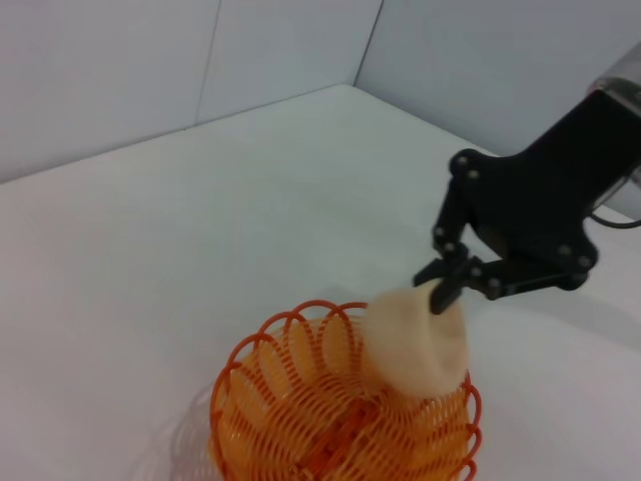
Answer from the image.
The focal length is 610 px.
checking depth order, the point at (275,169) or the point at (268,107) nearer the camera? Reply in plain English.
When the point at (275,169) and the point at (268,107) are compared by distance to the camera, the closer is the point at (275,169).
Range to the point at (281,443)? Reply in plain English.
Relative to the camera, the point at (281,443) sits at a depth of 326 mm.
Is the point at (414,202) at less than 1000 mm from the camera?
Yes
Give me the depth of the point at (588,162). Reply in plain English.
From where the picture was taken, the point at (588,162) is about 321 mm away.
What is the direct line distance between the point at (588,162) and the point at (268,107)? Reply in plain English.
Going straight from the point at (588,162) to the point at (268,107) covers 497 mm.
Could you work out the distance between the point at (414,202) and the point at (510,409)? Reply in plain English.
Taking depth into account, the point at (414,202) and the point at (510,409) are 283 mm apart.
